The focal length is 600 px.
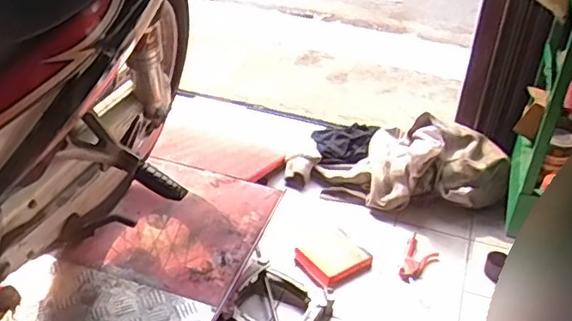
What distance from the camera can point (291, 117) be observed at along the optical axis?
2.006 m

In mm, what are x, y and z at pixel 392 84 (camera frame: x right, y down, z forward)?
(399, -284, 2255)

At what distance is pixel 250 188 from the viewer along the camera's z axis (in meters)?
1.384

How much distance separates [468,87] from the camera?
1.548m

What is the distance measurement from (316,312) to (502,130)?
792 millimetres

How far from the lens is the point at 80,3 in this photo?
0.711m

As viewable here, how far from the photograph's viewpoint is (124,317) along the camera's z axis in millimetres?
1062

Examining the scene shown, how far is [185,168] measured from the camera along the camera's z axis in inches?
56.21

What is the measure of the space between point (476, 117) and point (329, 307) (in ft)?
2.333

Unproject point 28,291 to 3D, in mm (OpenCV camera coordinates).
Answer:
(-457, 233, 1077)

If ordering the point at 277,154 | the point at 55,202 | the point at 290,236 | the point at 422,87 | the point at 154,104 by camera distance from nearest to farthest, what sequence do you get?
the point at 55,202
the point at 154,104
the point at 290,236
the point at 277,154
the point at 422,87

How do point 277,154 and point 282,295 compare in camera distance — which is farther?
point 277,154

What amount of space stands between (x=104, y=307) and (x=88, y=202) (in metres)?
0.233

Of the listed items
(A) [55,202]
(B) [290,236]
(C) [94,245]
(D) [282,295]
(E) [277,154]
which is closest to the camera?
(A) [55,202]

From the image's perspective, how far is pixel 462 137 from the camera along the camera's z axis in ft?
5.241

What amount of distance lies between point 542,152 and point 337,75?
1.154 metres

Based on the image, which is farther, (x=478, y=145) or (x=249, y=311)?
(x=478, y=145)

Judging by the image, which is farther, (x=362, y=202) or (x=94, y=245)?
(x=362, y=202)

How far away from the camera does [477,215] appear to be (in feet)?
5.106

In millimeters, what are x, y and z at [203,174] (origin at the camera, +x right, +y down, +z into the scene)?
(-194, 33, 1415)

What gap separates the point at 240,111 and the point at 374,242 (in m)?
0.709

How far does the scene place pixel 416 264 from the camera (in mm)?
1414

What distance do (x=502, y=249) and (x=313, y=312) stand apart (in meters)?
0.518
